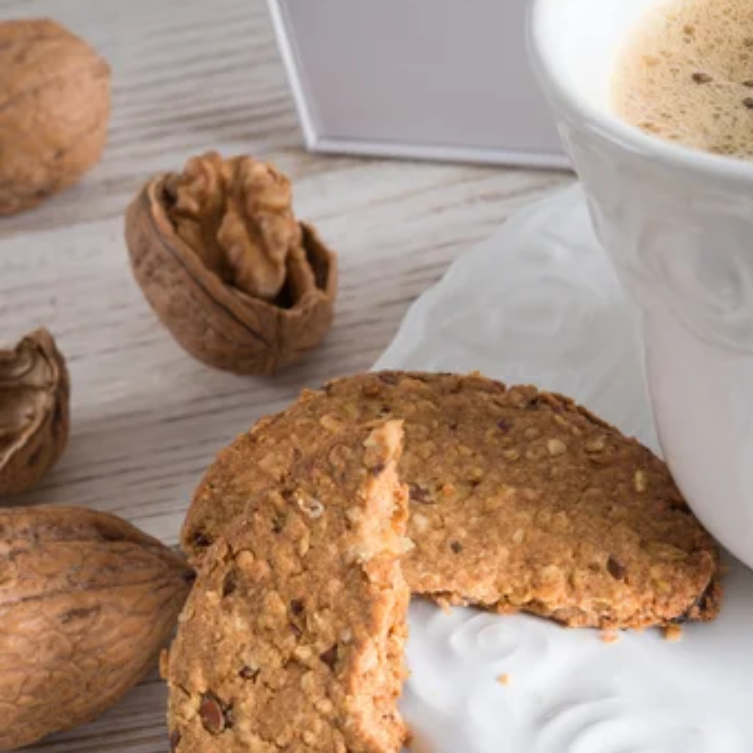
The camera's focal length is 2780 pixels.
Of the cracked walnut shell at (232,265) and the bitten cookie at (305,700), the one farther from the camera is the cracked walnut shell.
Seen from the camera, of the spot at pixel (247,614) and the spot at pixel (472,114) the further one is the spot at pixel (472,114).
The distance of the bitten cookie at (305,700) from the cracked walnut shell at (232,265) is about 111 mm.
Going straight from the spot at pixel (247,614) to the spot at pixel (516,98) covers 143 mm.
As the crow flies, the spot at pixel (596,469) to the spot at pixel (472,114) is 123 mm.
